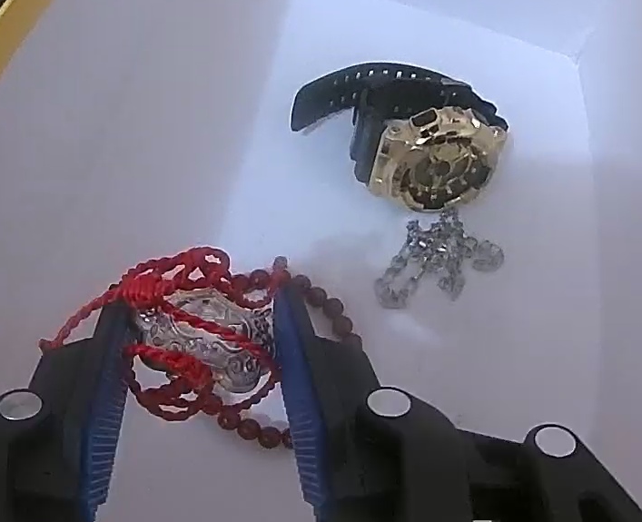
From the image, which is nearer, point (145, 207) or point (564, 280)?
point (145, 207)

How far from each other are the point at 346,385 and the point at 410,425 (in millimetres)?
15

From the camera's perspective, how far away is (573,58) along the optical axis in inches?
11.72

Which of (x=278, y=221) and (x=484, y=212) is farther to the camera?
(x=484, y=212)

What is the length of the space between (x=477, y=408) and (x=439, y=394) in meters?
0.017

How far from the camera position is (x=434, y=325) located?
0.221m

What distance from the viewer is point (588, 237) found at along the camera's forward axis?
25.4 centimetres

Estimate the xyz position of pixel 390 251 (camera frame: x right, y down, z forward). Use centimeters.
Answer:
(2.9, -0.3, 23.0)

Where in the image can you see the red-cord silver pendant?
[205,339]

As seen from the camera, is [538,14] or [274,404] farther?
[538,14]

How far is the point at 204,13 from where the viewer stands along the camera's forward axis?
26.0 centimetres

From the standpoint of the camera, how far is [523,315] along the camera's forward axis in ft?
0.758

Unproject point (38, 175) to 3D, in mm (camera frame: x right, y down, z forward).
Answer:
(-92, -26, 164)

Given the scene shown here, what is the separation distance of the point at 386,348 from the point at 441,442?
0.440 feet

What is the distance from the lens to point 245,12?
10.48 inches

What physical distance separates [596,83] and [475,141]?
0.128 metres

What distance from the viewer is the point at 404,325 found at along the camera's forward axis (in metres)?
0.219

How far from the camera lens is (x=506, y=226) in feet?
0.810
